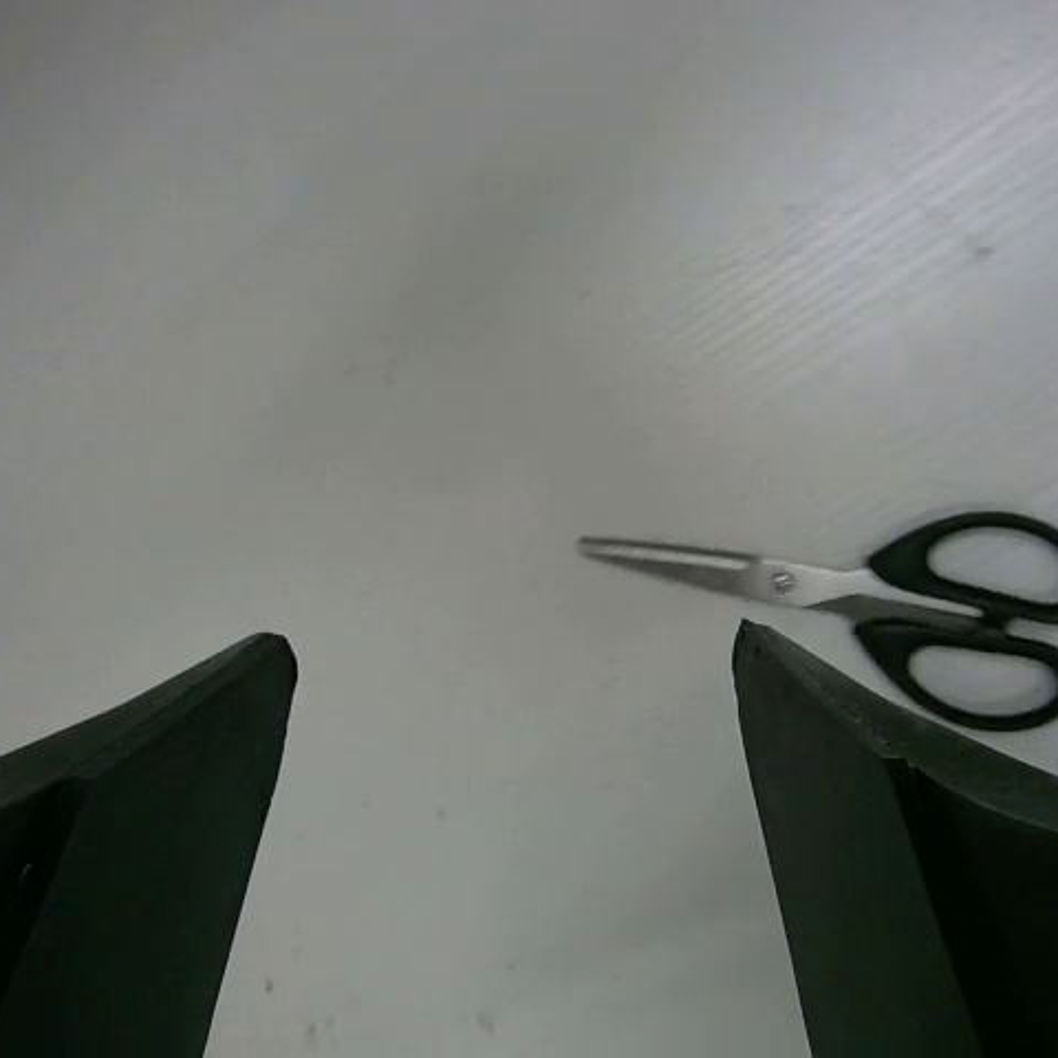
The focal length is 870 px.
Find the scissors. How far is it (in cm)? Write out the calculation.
Pixel: (902, 607)
Endpoints: (583, 540), (1007, 623)
Apparent size = sqrt((1007 - 583)^2 + (623 - 540)^2) = 432 px
Actual size ≈ 13.6 cm
Depth = focal length * actual size / apparent size = 870 * 13.6 / 432 = 27.4 cm
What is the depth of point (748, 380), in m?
0.283
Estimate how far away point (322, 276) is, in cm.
34.7
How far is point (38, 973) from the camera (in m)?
0.075
